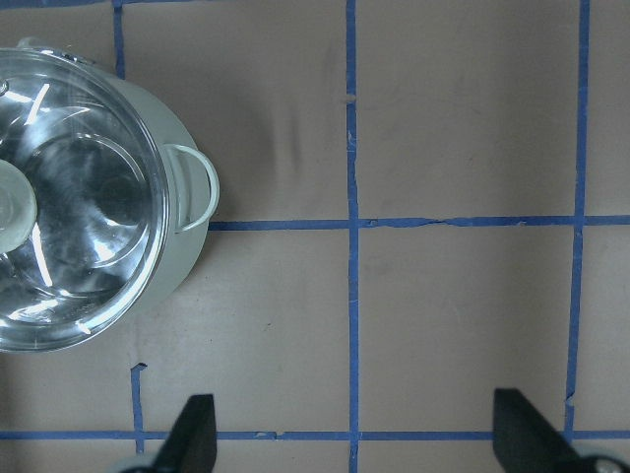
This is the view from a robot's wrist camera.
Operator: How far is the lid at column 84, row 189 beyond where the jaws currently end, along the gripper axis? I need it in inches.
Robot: 11.8 in
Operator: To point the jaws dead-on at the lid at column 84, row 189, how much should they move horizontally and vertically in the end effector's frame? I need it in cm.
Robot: 24.2 cm to the left / 7.1 cm up
